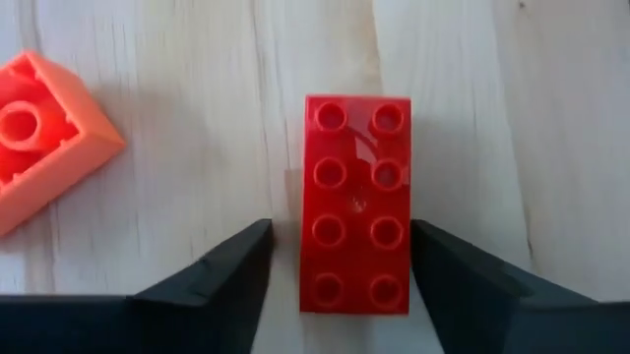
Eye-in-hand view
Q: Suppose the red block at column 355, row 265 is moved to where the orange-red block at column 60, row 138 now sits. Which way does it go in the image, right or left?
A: left
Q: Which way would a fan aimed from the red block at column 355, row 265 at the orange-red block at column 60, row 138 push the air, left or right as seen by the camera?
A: left
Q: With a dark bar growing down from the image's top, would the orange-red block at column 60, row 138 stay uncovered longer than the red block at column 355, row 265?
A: no
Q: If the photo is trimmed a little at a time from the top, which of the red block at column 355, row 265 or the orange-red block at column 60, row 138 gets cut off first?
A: the orange-red block
